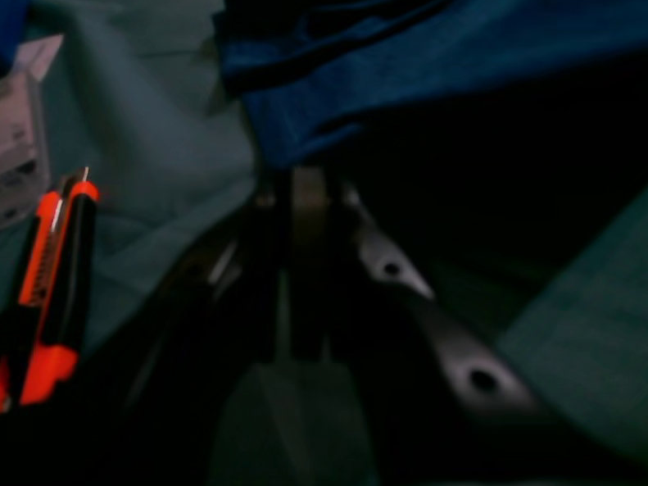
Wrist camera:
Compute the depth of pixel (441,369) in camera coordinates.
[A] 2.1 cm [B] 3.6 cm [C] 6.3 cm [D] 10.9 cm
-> [C]
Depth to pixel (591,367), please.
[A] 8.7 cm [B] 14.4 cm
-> [B]
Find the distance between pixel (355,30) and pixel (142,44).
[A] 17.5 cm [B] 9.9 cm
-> [A]
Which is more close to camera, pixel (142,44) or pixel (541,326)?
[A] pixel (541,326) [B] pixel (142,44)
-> [A]
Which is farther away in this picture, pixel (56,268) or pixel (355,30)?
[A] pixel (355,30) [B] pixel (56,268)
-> [A]
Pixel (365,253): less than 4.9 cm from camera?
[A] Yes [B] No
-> [B]
